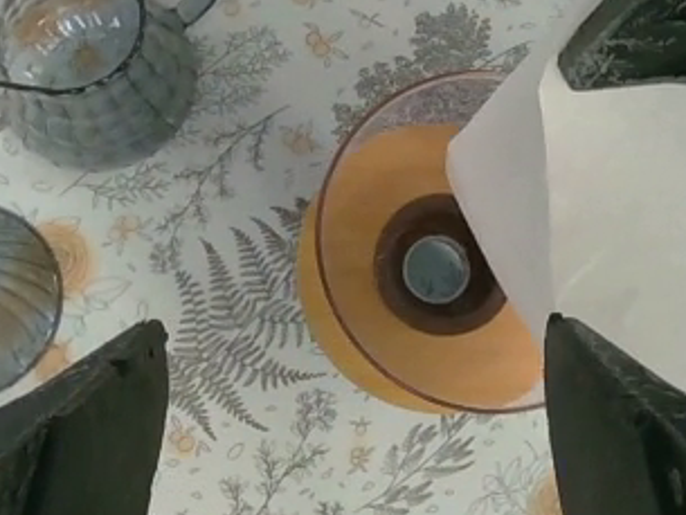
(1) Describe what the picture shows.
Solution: A gripper's view of a table with a botanical-patterned covering, a round clear-rimmed object over an orange and brown base, a white sheet partly covering it, and ribbed grey glassware to the left.
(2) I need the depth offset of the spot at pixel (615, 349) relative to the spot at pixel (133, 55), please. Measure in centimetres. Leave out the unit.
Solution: -28.7
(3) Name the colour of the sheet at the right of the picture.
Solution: White.
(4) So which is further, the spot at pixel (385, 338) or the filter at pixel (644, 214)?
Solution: spot at pixel (385, 338)
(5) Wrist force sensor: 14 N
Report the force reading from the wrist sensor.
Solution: The wrist force sensor reads 14 N.
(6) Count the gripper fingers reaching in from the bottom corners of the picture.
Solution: There are two gripper fingers in the bottom corners.
